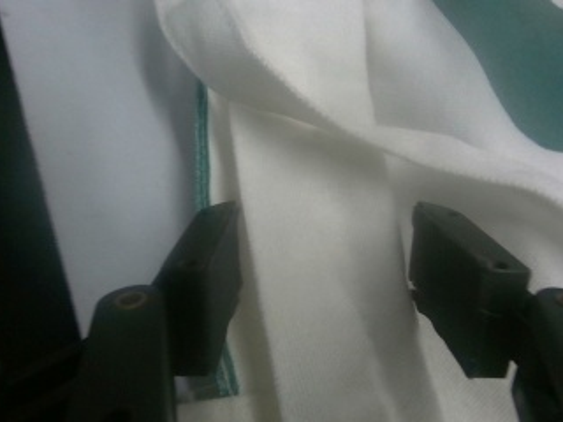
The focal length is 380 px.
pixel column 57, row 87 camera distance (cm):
14
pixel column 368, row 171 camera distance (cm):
13
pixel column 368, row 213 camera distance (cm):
12
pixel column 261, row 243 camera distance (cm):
11
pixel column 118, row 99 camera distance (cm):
14
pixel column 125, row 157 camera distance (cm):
13
